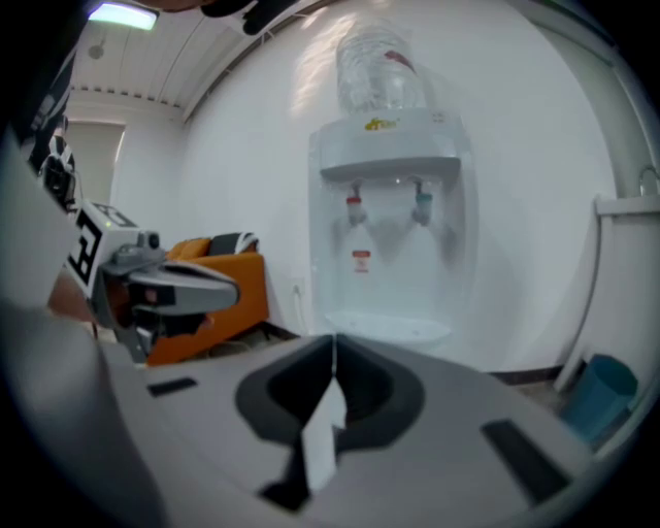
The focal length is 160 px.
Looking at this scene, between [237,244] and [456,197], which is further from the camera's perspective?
[237,244]

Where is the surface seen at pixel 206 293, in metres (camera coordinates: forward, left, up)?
(0.113, 0.112, -0.031)

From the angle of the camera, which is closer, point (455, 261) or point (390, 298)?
point (455, 261)

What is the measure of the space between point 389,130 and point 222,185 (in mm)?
1284

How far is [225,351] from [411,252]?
104.0 cm

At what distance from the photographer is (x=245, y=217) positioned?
0.86m

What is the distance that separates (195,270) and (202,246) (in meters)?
1.14

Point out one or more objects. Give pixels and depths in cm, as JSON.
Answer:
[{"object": "dispenser", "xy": [386, 227], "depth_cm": 26.6}]

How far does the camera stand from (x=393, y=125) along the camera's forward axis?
0.656ft

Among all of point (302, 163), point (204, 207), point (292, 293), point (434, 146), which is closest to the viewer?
point (434, 146)

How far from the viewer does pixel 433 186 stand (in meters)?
0.22

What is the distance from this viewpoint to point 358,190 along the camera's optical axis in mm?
271

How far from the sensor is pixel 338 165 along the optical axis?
9.74 inches

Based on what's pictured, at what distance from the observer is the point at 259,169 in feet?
2.53

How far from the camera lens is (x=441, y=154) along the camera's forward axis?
18.1 cm

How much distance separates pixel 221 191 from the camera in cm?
99.5

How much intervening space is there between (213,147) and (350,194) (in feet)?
5.51

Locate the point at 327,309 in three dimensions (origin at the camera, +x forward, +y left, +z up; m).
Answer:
(0.307, 0.012, -0.104)
